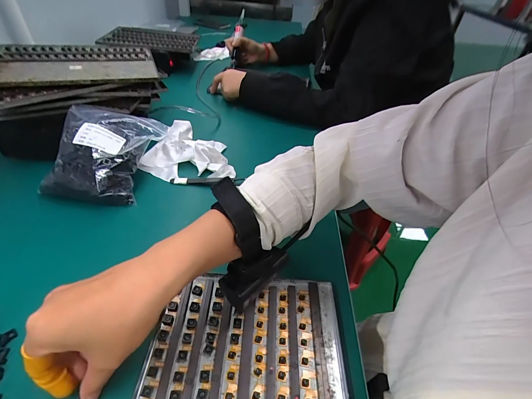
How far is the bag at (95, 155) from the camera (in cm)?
42.8
